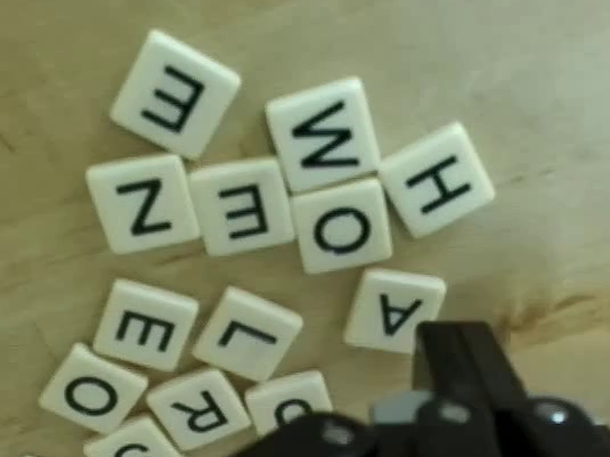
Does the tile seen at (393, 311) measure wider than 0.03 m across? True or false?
False

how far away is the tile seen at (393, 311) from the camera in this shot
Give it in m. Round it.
Estimated at 0.19 m.

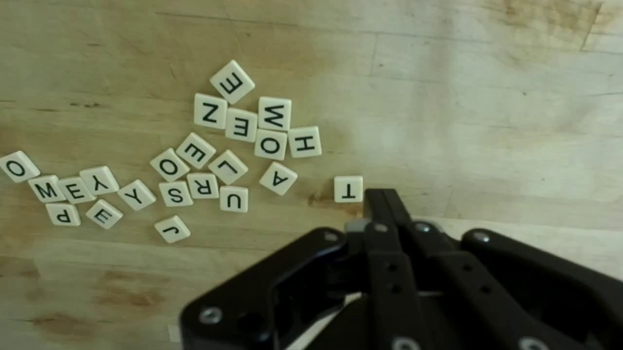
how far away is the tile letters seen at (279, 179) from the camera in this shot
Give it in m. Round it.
Estimated at 0.23 m.

